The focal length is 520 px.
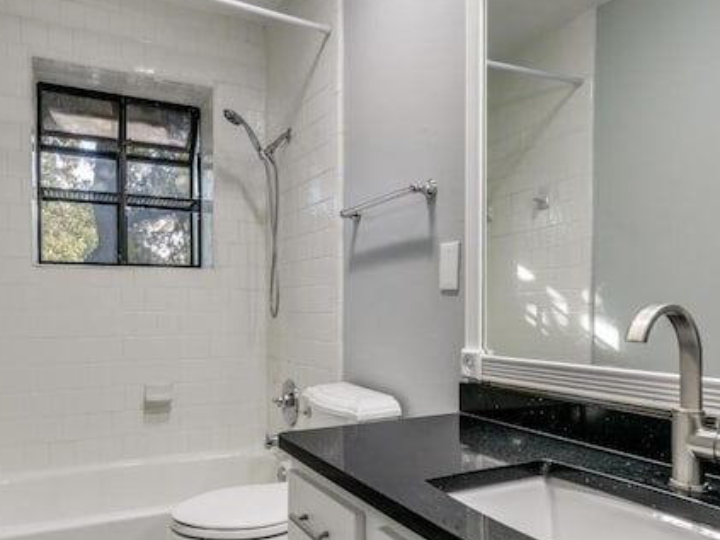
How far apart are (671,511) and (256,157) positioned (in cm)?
237

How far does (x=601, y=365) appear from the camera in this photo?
108 cm

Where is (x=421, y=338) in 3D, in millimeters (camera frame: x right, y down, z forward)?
(177, 209, 1589)

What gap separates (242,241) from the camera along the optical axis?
266 centimetres

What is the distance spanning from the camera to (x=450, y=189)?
1.51 metres

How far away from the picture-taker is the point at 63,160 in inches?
93.1

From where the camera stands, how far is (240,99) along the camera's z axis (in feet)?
8.87

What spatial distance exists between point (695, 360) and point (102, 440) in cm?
230

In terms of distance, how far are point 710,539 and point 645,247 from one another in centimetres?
54

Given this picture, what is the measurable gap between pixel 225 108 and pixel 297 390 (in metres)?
1.47

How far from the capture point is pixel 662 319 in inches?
40.2

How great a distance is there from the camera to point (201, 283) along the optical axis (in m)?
2.55

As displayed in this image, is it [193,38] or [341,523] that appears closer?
[341,523]

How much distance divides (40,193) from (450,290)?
1939mm

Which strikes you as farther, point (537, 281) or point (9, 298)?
point (9, 298)

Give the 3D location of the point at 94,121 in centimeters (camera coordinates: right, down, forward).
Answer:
(-130, -72, 247)

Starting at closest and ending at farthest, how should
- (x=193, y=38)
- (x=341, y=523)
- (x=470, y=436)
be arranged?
(x=341, y=523) < (x=470, y=436) < (x=193, y=38)

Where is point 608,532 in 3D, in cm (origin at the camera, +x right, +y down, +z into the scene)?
(38, 41, 82)

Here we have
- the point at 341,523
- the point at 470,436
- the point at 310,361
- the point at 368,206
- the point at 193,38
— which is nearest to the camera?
the point at 341,523

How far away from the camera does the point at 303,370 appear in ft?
7.42

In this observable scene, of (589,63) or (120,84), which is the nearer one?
(589,63)

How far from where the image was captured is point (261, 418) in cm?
265

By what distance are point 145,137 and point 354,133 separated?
1226 millimetres
